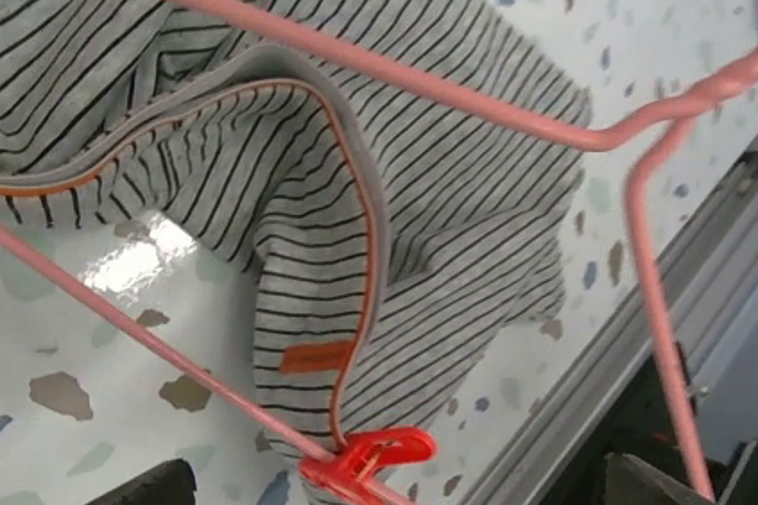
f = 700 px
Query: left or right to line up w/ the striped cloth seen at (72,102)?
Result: left
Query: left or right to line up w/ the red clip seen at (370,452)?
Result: left
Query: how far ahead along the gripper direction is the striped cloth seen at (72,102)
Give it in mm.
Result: 88 mm
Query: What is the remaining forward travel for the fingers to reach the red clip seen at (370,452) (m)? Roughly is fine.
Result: 0.03 m
